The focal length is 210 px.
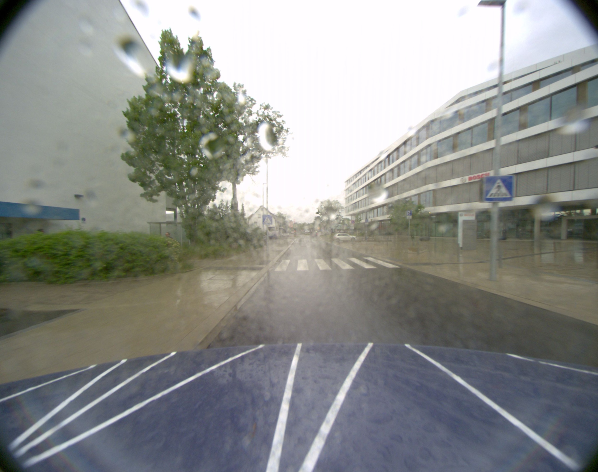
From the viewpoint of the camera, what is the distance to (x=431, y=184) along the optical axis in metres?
38.2

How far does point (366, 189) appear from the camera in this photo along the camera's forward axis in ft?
244

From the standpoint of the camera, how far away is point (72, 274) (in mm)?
6331

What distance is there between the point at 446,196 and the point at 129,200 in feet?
142

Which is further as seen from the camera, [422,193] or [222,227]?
[422,193]

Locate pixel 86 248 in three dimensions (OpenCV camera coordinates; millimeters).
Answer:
(-6417, 291, 6301)

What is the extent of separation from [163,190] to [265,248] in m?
12.4

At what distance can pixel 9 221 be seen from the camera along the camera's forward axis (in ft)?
31.3

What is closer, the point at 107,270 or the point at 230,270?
the point at 107,270

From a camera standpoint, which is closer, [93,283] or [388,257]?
[93,283]

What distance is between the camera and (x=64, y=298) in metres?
5.49

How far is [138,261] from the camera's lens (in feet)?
22.9

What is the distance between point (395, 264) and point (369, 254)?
4.82 meters

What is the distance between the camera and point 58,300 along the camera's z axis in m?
5.38

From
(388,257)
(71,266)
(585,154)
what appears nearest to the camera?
(71,266)

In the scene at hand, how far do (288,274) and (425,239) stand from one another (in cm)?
2909

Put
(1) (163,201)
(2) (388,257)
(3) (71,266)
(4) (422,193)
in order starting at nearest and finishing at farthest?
(3) (71,266) → (2) (388,257) → (1) (163,201) → (4) (422,193)

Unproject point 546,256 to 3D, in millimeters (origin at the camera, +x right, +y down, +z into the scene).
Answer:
(14295, 1036, 12167)

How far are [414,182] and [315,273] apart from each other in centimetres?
4385

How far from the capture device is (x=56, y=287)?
6.27 m

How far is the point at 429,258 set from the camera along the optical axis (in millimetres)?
12838

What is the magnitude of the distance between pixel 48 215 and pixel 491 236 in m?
47.0

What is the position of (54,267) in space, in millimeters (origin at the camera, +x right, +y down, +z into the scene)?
(-7172, 847, 6135)
